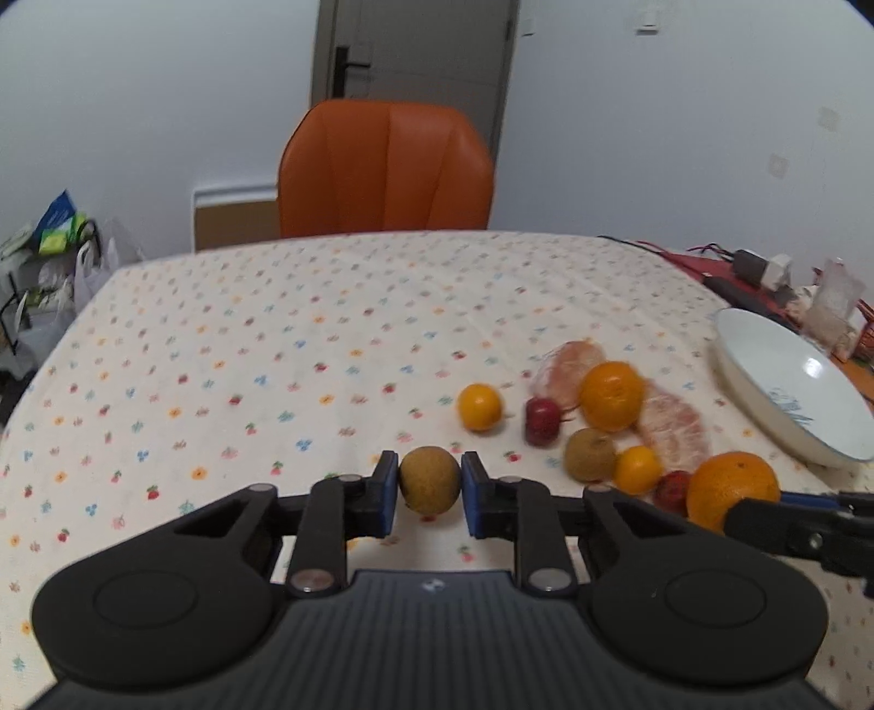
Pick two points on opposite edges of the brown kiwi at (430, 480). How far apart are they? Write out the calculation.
Actual span ≈ 2.7 cm
Edges: (430, 446), (430, 520)
Span in pixels = 520 − 446 = 74 px
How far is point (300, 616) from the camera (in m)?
0.050
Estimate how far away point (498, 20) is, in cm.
132.3
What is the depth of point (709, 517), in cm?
12.2
